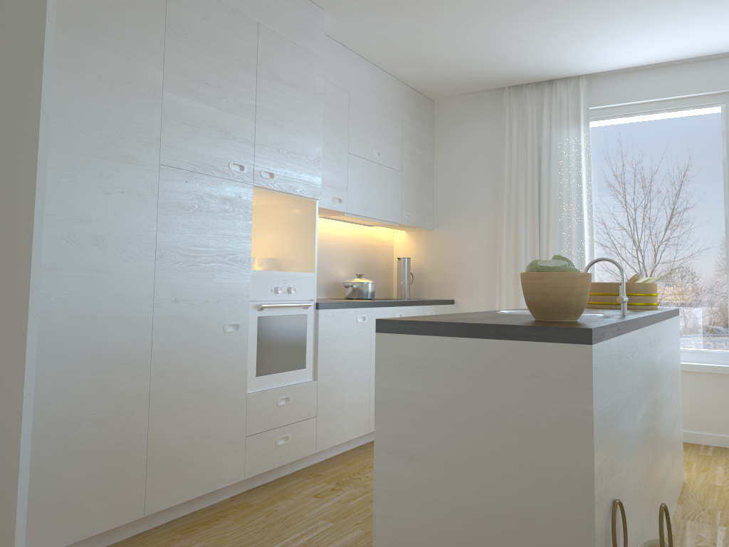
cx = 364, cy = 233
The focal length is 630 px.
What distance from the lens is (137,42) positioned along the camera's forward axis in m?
2.60

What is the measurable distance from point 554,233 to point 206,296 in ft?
9.79

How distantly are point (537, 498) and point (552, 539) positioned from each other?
10 cm

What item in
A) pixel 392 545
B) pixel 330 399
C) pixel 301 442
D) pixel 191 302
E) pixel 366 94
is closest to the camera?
pixel 392 545

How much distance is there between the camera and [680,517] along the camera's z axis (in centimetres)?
292

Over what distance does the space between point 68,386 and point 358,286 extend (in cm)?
266

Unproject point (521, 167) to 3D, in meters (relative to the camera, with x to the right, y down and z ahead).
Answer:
(1.27, -0.53, 5.09)

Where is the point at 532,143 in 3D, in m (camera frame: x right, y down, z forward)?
(1.35, -0.72, 5.06)

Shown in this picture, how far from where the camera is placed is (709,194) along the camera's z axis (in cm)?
452

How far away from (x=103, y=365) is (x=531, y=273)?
164 cm

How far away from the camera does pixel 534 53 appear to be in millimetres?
4450

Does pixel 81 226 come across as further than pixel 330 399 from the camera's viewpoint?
No

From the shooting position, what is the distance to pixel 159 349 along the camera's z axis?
2652 mm

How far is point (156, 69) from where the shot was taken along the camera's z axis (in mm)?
2682

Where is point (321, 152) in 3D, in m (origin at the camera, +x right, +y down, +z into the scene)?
(-0.25, -0.48, 3.73)

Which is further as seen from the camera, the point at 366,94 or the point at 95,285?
the point at 366,94

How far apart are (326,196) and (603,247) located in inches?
88.7

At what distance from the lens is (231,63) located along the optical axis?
3085 mm

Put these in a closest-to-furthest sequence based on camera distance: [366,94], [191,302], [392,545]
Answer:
[392,545] < [191,302] < [366,94]

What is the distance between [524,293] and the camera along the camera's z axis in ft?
6.18

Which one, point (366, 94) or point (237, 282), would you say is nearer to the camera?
point (237, 282)

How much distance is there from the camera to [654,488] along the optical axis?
2405 mm

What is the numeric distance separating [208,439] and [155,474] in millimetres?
313
